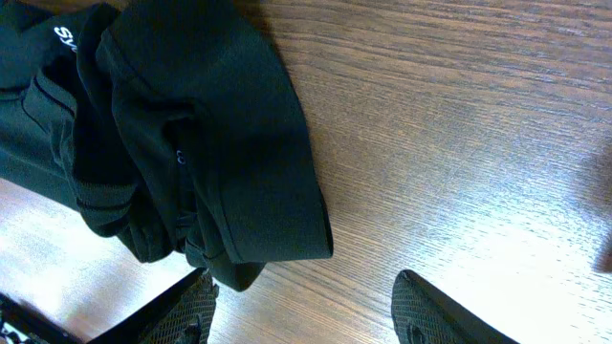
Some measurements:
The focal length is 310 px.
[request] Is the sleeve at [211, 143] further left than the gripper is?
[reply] Yes
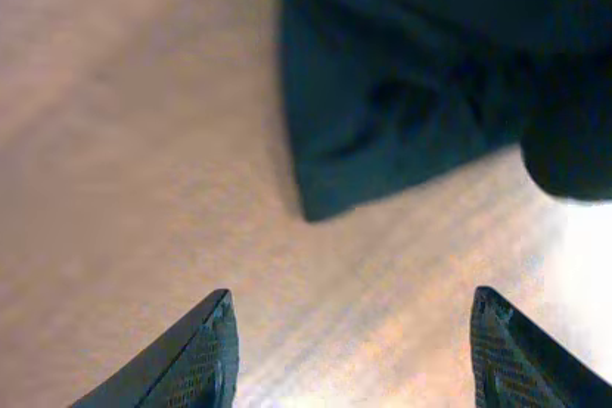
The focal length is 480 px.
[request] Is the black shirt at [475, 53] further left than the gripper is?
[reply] No
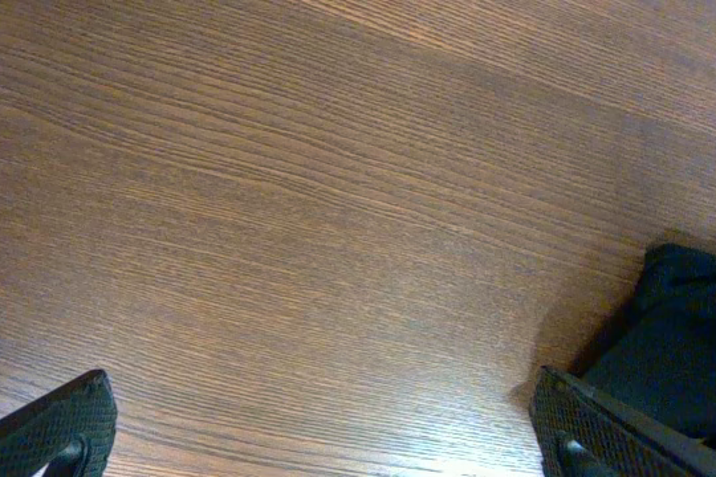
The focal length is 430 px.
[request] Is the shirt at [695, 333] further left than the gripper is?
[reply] No
